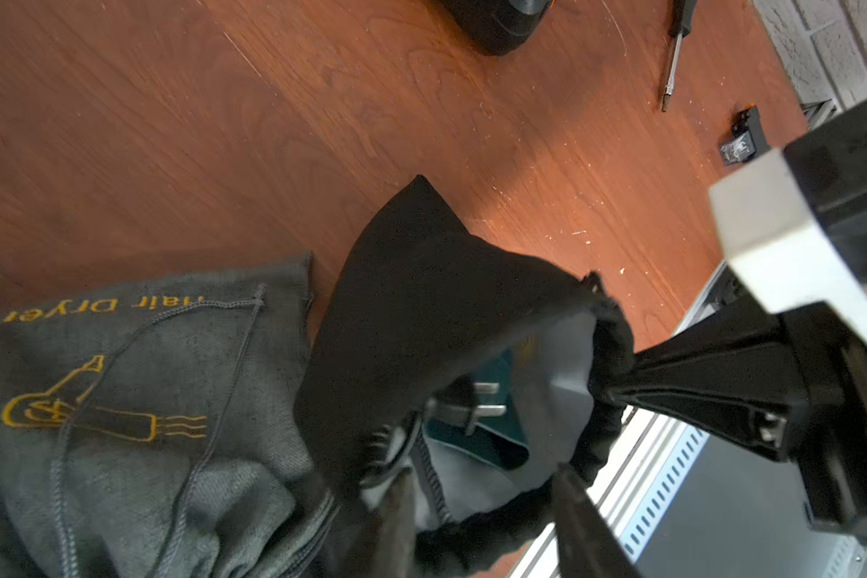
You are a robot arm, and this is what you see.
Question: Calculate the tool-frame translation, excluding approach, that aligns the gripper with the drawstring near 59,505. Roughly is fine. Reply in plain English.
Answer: Move 6 in to the left and 2 in down.

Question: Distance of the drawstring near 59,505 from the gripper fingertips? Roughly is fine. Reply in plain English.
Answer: The gap is 7 in.

